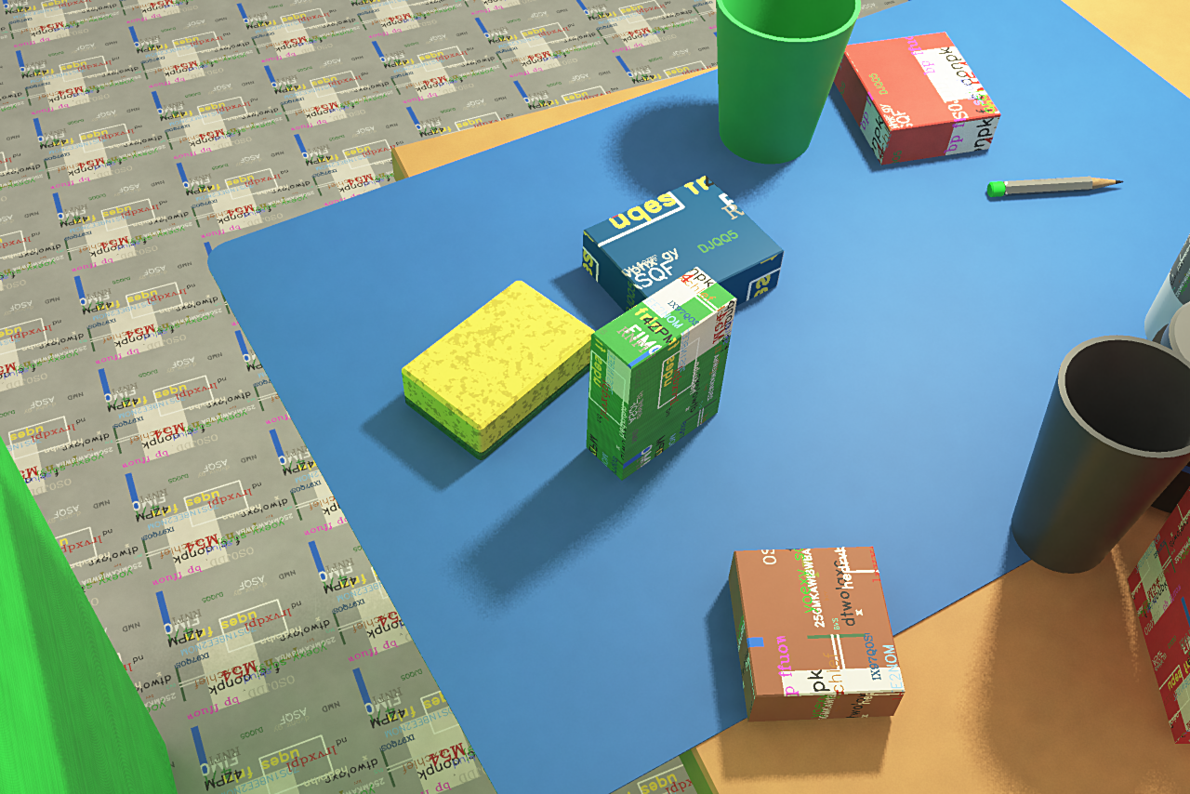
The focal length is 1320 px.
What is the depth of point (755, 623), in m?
0.608
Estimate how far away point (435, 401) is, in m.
0.686
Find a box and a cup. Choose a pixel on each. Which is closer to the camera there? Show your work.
Box: pixel (681, 244), depth ≈ 75.6 cm
Cup: pixel (1095, 471), depth ≈ 58.8 cm
Comparison: 58.8 < 75.6
Closer to the camera: cup
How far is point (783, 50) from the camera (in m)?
0.764
